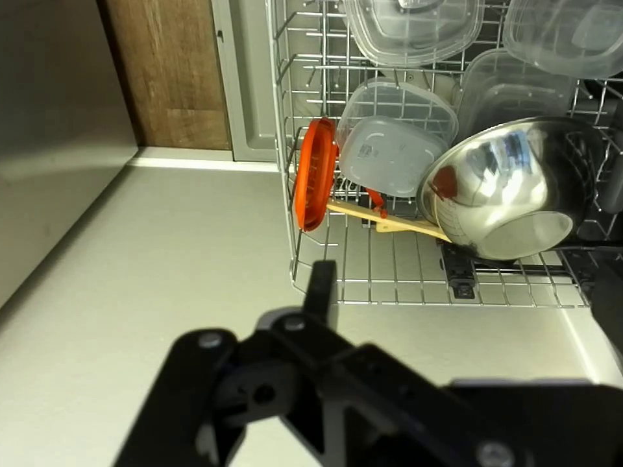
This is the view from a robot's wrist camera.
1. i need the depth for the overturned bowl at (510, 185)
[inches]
It's 25.2 in away.
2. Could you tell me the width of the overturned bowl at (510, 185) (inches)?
Maybe 10.2 in.
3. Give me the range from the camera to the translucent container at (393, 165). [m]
0.675 m from the camera.
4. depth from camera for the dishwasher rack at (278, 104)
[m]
I'd estimate 0.556 m.
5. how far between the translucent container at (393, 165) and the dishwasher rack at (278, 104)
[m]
Roughly 0.190 m in a straight line.
